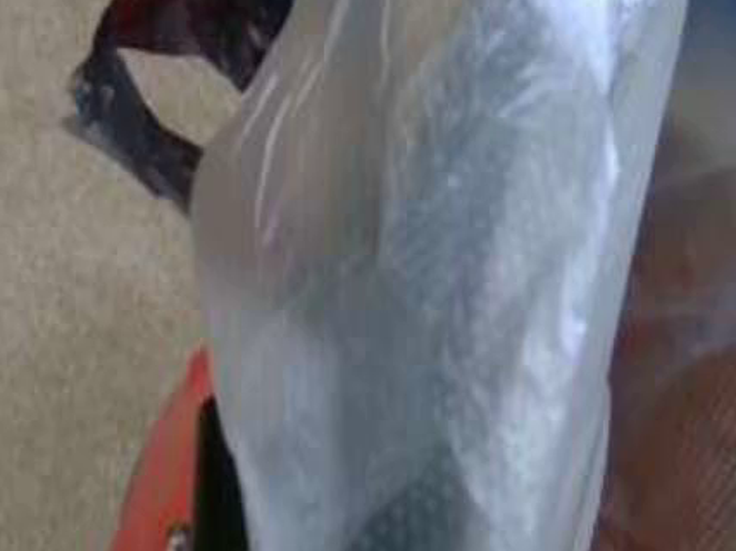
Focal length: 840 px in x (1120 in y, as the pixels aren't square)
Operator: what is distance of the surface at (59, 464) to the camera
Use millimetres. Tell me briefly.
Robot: The camera is 450 mm from the surface at (59, 464).
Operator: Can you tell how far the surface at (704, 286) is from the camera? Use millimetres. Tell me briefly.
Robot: It's 214 mm away.
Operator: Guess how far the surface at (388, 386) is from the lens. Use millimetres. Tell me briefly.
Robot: About 95 mm.
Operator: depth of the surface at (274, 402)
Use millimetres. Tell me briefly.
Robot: Roughly 104 mm.
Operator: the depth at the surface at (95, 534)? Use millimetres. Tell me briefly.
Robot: Roughly 438 mm.
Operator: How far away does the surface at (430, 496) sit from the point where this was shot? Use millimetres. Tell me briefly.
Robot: It's 93 mm away.
